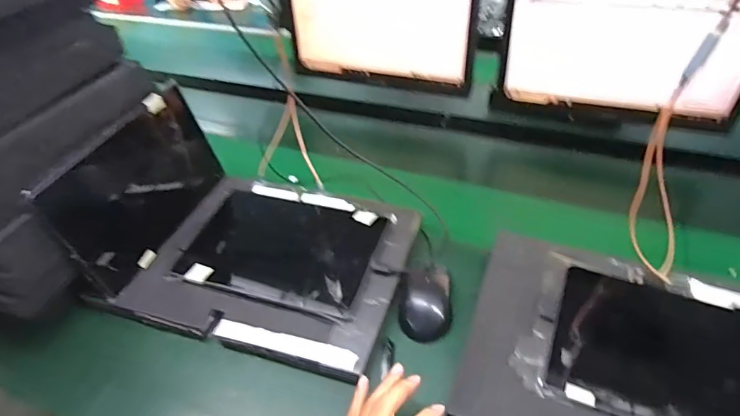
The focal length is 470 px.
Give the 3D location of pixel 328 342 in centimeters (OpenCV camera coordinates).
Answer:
(-4.6, 15.1, 52.6)

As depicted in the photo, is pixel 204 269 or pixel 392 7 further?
pixel 392 7

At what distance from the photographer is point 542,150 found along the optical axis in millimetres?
859

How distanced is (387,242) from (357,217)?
0.201 feet

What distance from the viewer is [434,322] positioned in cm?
54.9

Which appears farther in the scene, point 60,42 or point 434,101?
point 434,101

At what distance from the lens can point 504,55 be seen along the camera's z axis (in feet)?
2.552

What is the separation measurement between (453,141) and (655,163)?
0.475m

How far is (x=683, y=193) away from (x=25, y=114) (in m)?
1.002

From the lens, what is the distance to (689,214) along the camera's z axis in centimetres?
83.1

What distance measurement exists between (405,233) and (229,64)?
92.6 cm

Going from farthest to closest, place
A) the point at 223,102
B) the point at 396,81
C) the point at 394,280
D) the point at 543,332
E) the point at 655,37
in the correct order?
the point at 223,102, the point at 396,81, the point at 655,37, the point at 394,280, the point at 543,332

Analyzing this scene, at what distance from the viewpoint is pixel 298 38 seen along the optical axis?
2.995 ft

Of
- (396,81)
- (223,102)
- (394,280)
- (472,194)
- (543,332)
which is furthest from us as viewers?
(223,102)

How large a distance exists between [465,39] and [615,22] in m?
0.229

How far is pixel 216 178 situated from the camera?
2.495 ft

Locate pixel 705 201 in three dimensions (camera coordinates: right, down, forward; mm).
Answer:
(577, -12, 806)

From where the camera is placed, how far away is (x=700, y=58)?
0.396 meters

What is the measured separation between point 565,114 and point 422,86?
0.863ft

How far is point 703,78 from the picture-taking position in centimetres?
68.9

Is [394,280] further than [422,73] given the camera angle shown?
No

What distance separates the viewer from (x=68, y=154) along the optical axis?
0.531m

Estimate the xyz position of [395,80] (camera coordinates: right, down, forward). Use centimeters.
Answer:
(4.9, -24.7, 90.6)
